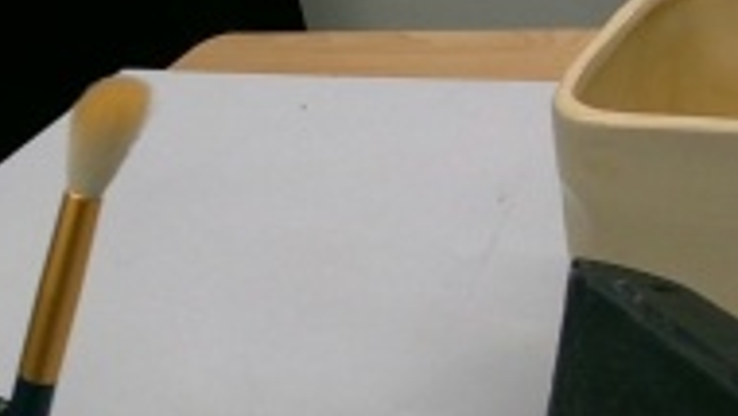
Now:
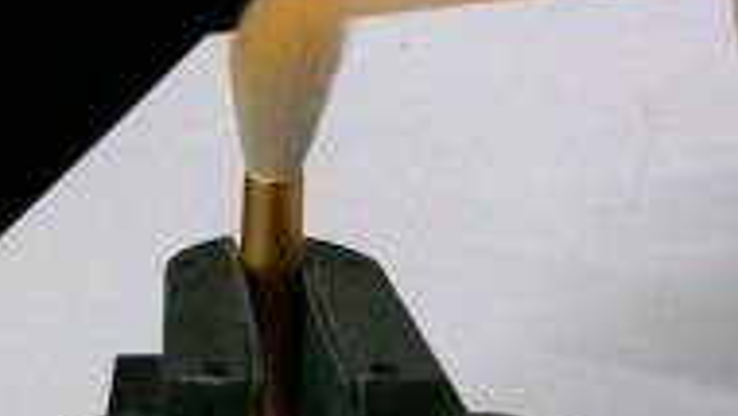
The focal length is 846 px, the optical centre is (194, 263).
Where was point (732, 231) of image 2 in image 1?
[553, 313]
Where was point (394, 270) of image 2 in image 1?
[266, 315]
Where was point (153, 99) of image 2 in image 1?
[62, 122]
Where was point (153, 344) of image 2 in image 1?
hidden
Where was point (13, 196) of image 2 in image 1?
out of view
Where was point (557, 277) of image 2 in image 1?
[406, 338]
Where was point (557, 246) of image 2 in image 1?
[409, 310]
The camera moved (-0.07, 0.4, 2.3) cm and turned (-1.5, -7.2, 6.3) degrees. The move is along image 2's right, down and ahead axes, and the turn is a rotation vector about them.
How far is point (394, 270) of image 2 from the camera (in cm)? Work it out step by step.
Same point in image 1: (266, 315)
Lens distortion: small
With the camera's turn undone = (266, 315) rotated by (1.5, 7.2, -6.3) degrees = (379, 279)
Parallax in x = 379 - 394 = -15 px
Pixels from centre = 379 - 194 = 185 px
Depth = (focal length × move right - pixels from centre × move ahead) / parallax = (846 × (-0.07) - 185 × 2.3) / (-15) = (-59.22 - 425.5) / (-15) = -484.72 / (-15) = 32.3 cm
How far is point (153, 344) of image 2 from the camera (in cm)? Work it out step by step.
Same point in image 1: hidden, so can't triangulate
Estimated depth ≈ 37.1 cm
